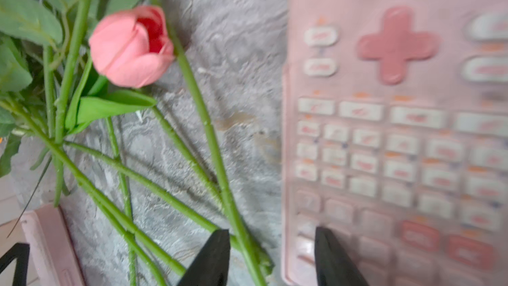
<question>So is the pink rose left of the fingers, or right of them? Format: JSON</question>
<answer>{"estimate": "left"}</answer>
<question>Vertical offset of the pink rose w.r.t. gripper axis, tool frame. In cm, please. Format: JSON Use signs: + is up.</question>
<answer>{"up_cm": 6.3}</answer>
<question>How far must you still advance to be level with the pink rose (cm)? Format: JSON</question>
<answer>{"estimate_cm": 5.2}</answer>
